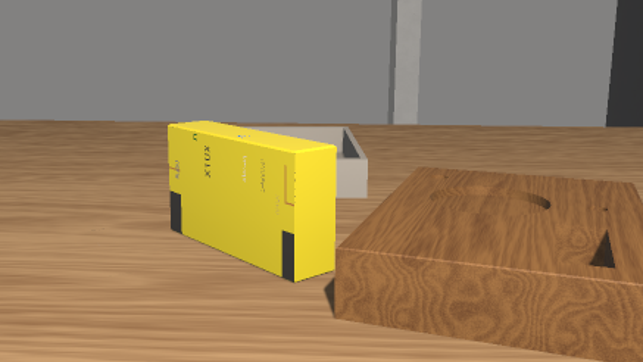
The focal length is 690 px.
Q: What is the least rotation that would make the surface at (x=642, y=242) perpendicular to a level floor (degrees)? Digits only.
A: 90
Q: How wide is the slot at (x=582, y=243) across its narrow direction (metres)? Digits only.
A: 0.02
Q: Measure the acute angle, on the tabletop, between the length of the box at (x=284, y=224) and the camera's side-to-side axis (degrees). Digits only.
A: 47
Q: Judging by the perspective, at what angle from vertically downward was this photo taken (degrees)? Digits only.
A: 77
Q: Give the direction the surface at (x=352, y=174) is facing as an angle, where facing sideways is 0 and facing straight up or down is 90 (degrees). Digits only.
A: 0
